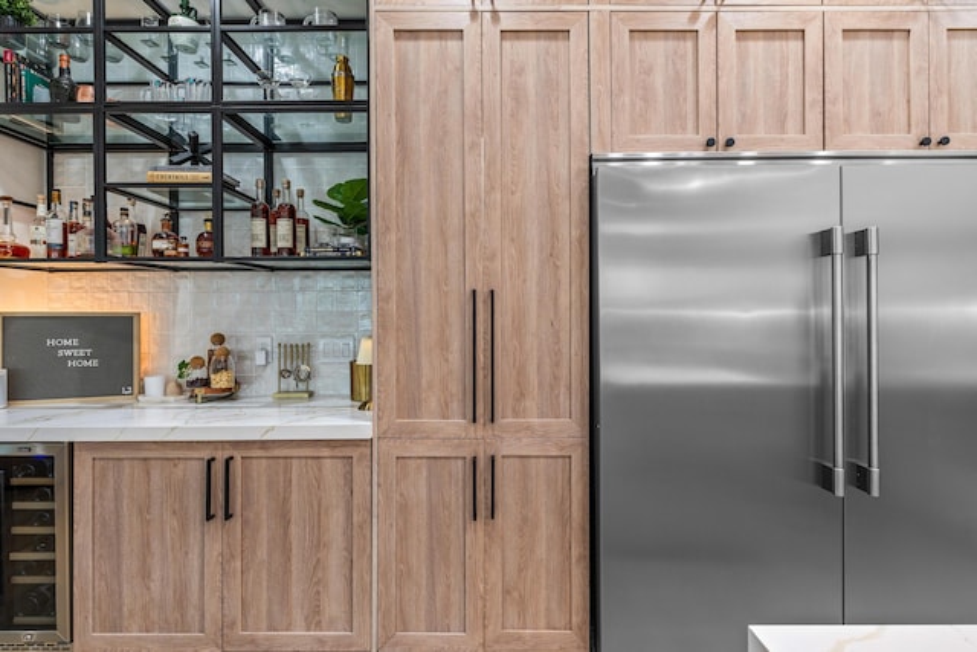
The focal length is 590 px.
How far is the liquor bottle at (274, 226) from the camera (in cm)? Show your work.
Endpoints: (276, 186), (272, 255)
Actual size ≈ 25.9 cm
Apparent size = √((276 − 272)² + (255 − 186)²) = 69 px
Depth = focal length × actual size ÷ apparent size = 590 × 25.9 ÷ 69 = 221.5 cm
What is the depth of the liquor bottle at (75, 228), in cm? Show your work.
Endpoints: (74, 200), (74, 258)
Actual size ≈ 22.3 cm
Apparent size = 258 − 200 = 58 px
Depth = focal length × actual size ÷ apparent size = 590 × 22.3 ÷ 58 = 226.8 cm
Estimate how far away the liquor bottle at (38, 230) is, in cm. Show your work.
Endpoints: (39, 194), (38, 259)
Actual size ≈ 24.6 cm
Apparent size = √((39 − 38)² + (259 − 194)²) = 65 px
Depth = focal length × actual size ÷ apparent size = 590 × 24.6 ÷ 65 = 223.3 cm
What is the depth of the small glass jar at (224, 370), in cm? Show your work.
Endpoints: (221, 346), (222, 390)
Actual size ≈ 18.4 cm
Apparent size = √((222 − 221)² + (390 − 346)²) = 44 px
Depth = focal length × actual size ÷ apparent size = 590 × 18.4 ÷ 44 = 246.7 cm
